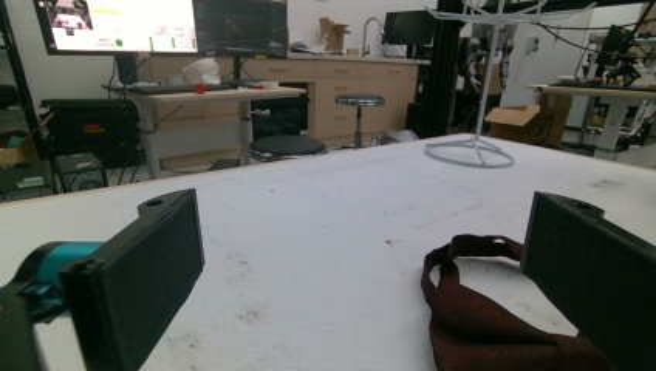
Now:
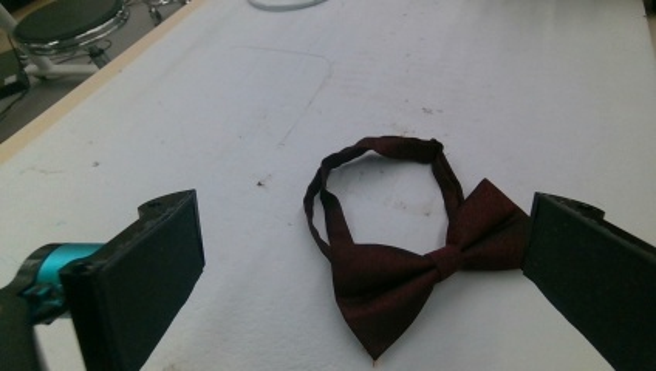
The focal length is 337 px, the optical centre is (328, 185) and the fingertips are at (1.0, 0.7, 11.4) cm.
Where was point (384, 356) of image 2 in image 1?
out of view
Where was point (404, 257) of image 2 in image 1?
[518, 319]
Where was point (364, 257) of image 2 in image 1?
[471, 299]
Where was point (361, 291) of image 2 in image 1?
[461, 332]
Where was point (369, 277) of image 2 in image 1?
[472, 319]
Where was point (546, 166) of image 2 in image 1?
out of view
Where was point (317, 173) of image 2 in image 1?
[446, 246]
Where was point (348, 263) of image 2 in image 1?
[454, 298]
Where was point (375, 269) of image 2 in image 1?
[482, 315]
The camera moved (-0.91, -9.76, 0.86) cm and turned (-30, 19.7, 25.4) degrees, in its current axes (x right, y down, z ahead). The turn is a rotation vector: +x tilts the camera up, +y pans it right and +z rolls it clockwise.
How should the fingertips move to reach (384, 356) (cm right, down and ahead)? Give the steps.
In image 1: out of view, so can't triangulate
Estimated depth ≈ 17.0 cm
Right of the camera = (x - centre x) × depth / focal length = (384 - 328) × 17.0 / 337 = 2.8 cm
Down from the camera = (y - centre y) × depth / focal length = (356 - 185) × 17.0 / 337 = 8.6 cm
Offset = (right, down, depth) - fingertips = (2.8, 8.6, 17.0) - (1.0, 0.7, 11.4) = (1.8, 7.9, 5.6) cm
Would the fingertips close on that exact spot? no
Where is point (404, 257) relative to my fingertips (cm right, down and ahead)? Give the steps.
In image 1: (518, 319)
Lens distortion: small
Corrected for the turn = (518, 319) rotated by (30, -19.7, -25.4) degrees = (382, 77)
Parallax in y = 77 - 257 = -180 px
Pixels from centre = 77 - 185 = -108 px
Depth = (focal length × move down - pixels from centre × move ahead) / parallax = (337 × (-9.76) - (-108) × 0.86) / (-180) = (-3289.12 - (-92.88)) / (-180) = -3196.24 / (-180) = 17.8 cm
Right of the camera = (x - centre x) × depth / focal length = (404 - 328) × 17.8 / 337 = 4.0 cm
Down from the camera = (y - centre y) × depth / focal length = (257 - 185) × 17.8 / 337 = 3.8 cm
Offset = (right, down, depth) - fingertips = (4.0, 3.8, 17.8) - (1.0, 0.7, 11.4) = (3.0, 3.1, 6.4) cm
Would the fingertips close on that exact spot? no
